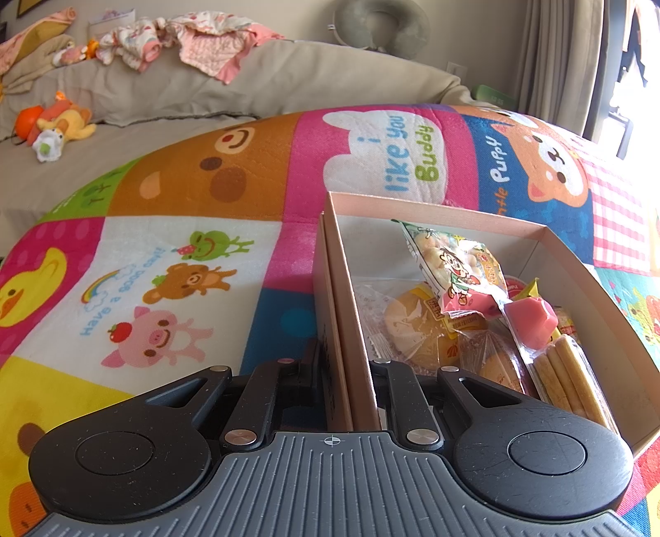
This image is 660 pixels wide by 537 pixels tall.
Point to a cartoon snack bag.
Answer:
[457,268]

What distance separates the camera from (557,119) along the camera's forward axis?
609 mm

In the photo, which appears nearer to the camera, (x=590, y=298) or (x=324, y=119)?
(x=590, y=298)

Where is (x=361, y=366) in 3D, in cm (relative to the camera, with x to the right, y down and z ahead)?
(1.0, 2.9, 9.4)

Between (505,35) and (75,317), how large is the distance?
136.6cm

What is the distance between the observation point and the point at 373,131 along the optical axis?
0.991ft

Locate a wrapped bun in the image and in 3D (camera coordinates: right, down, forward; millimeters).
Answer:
(408,326), at (40, 27, 155)

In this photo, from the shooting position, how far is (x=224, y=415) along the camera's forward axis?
75 millimetres

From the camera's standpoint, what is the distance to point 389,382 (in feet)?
0.278

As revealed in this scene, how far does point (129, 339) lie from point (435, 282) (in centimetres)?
18.3

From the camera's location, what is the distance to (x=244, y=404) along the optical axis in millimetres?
72

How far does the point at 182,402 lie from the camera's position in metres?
0.075

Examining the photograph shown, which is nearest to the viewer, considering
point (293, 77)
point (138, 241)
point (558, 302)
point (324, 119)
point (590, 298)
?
point (590, 298)

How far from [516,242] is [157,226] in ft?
1.055

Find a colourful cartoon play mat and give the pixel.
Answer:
(164, 288)

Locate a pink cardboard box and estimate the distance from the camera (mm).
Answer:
[454,214], 197 mm

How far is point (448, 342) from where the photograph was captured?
0.473 ft

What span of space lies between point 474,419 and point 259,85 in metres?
0.971

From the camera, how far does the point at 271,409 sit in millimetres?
71

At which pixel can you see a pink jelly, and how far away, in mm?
(531, 321), 132 mm

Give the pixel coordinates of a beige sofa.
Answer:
(206, 91)

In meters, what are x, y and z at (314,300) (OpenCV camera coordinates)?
(-0.011, 0.018, 0.202)

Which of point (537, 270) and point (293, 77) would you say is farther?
point (293, 77)
